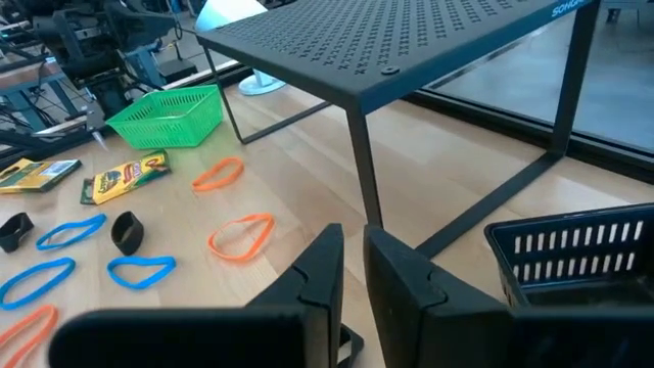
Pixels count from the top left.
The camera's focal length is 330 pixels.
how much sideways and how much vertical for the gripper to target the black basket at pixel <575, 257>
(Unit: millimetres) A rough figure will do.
right 150 millimetres and down 64 millimetres
